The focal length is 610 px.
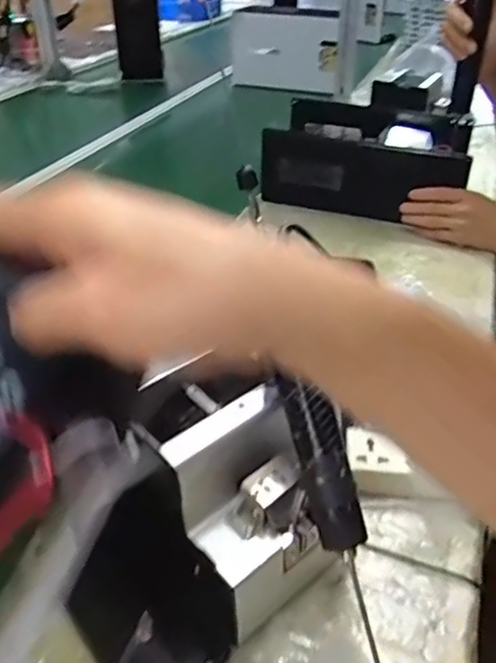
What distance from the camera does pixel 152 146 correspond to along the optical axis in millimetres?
1830

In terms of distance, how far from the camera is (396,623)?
1.545 ft

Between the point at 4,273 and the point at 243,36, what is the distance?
5.381ft

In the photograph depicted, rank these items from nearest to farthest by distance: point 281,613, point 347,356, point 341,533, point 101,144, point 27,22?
point 347,356
point 341,533
point 281,613
point 27,22
point 101,144

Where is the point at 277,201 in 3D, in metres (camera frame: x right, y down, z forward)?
(0.052, -0.228, 1.051)

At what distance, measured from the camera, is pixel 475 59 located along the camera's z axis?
0.879 metres

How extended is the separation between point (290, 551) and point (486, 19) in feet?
2.497

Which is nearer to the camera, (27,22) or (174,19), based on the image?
(27,22)

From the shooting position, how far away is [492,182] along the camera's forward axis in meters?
1.155

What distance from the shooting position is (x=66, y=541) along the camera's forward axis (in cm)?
32.9

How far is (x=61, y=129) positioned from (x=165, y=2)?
0.984 meters

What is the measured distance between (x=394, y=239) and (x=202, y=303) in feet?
2.598

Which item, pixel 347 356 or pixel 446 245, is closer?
pixel 347 356

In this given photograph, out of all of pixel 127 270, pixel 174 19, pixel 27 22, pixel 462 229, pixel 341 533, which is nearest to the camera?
pixel 127 270

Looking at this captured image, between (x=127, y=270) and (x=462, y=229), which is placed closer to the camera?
(x=127, y=270)

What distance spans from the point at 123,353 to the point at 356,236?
31.33 inches

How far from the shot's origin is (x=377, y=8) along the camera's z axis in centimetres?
208.9

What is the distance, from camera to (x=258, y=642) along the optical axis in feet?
1.536

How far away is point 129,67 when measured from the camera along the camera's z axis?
1.709m

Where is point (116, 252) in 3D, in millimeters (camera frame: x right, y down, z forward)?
(-45, -28, 209)

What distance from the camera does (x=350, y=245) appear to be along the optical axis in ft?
3.084

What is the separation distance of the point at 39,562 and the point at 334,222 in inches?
30.28

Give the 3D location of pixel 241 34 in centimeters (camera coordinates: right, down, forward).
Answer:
(-1.9, -85.1, 167.7)
